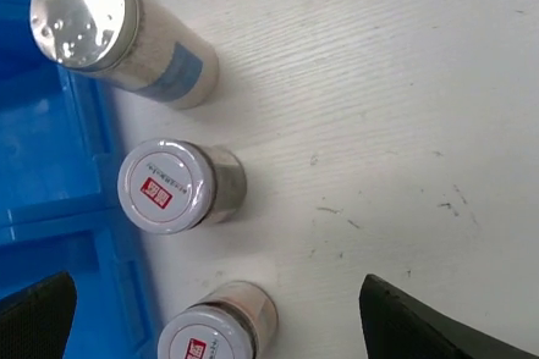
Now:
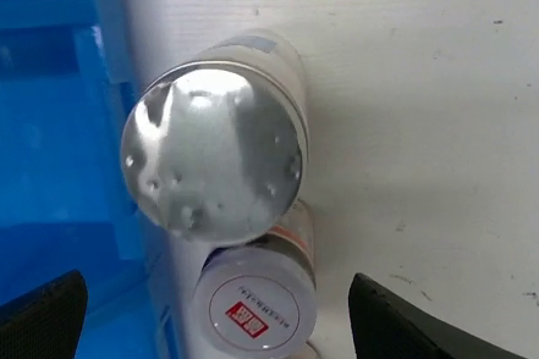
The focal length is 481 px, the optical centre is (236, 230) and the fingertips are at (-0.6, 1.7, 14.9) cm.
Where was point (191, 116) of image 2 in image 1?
out of view
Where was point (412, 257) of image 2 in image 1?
[330, 186]
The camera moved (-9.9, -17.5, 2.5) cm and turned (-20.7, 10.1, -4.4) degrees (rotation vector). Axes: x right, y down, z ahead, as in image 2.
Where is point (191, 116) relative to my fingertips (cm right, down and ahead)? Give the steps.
Same point in image 1: out of view, so can't triangulate
Estimated depth ≈ 13.9 cm
Right of the camera = (x - centre x) · depth / focal length = (191 - 236) · 13.9 / 481 = -1.3 cm
Down from the camera = (y - centre y) · depth / focal length = (116 - 230) · 13.9 / 481 = -3.3 cm
From the fingertips = (right, down, depth) - fingertips = (-1.3, -3.3, 13.9) - (-0.6, 1.7, 14.9) = (-0.7, -5.0, -1.0) cm
If I closed now, would that point be between the fingertips? no
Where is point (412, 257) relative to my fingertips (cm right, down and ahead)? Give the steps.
Same point in image 1: (330, 186)
Lens distortion: small
Without the rotation = (330, 186) rotated by (20.7, -10.1, 4.4) degrees = (259, 4)
Shift in y = 4 - 257 = -253 px
Pixels from centre = 4 - 230 = -226 px
Depth = (focal length · move down - pixels from centre · move ahead) / shift = (481 · (-17.5) - (-226) · 2.5) / (-253) = (-8417.5 - (-565)) / (-253) = -7852.5 / (-253) = 31.0 cm
Right of the camera = (x - centre x) · depth / focal length = (412 - 236) · 31.0 / 481 = 11.3 cm
Down from the camera = (y - centre y) · depth / focal length = (257 - 230) · 31.0 / 481 = 1.7 cm
From the fingertips = (right, down, depth) - fingertips = (11.3, 1.7, 31.0) - (-0.6, 1.7, 14.9) = (11.9, 0.0, 16.1) cm
If I closed now, would that point be between the fingertips? no
